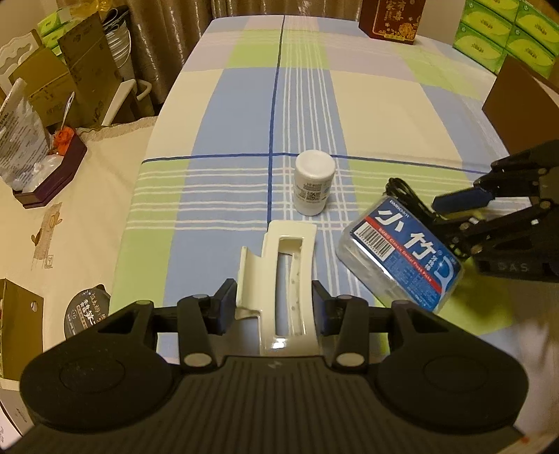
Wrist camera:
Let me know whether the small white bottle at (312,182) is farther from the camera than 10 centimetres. Yes
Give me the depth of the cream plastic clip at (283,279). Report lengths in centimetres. Approx. 15.8 centimetres
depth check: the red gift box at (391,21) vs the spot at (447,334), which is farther The red gift box at (391,21)
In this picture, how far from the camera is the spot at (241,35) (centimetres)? Approx. 37.4 centimetres
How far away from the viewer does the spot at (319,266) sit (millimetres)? Approx. 179 millimetres
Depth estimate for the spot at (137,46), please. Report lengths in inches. Approx. 40.8 inches
